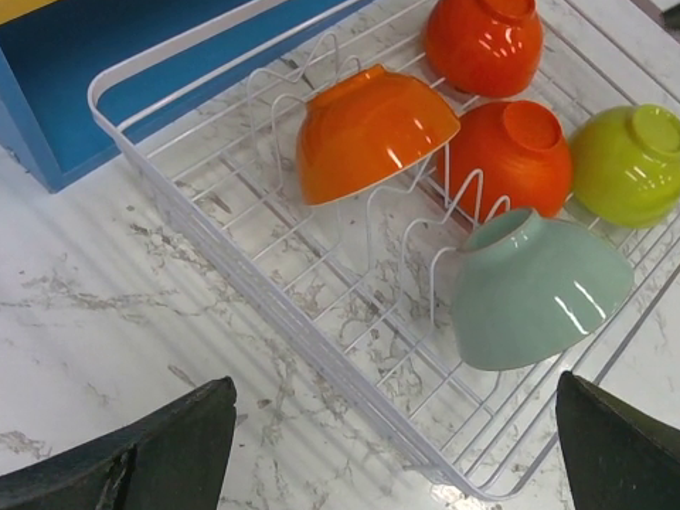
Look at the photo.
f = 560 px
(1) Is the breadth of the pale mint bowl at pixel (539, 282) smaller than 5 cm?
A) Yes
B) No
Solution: B) No
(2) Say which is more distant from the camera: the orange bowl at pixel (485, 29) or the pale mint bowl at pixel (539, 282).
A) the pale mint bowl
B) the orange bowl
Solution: B) the orange bowl
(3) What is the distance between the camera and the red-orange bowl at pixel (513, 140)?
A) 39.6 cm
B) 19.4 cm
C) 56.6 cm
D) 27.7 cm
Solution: A) 39.6 cm
